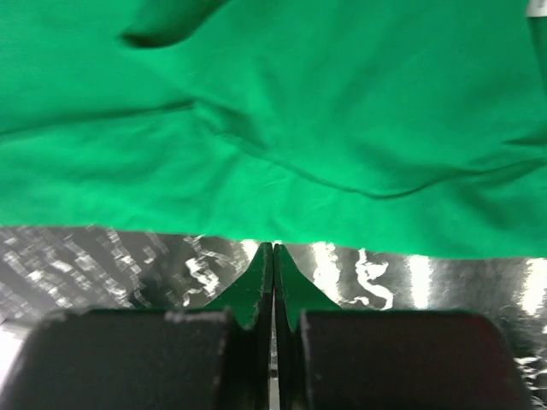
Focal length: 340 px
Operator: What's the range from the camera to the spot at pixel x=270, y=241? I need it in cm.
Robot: It's about 24.0 centimetres away.
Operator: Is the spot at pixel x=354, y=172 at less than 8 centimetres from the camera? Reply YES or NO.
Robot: NO
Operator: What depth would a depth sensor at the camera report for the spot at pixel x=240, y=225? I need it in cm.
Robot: The spot at pixel x=240, y=225 sits about 23.6 centimetres away.
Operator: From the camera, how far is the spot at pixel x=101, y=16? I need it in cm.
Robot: I'd estimate 18.5 centimetres.
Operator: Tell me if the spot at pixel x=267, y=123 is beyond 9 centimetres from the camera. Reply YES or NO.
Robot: YES
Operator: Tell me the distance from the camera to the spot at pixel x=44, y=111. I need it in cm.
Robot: Around 24.2 centimetres.
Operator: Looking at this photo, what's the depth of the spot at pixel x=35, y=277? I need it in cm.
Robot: The depth is 47.1 centimetres.
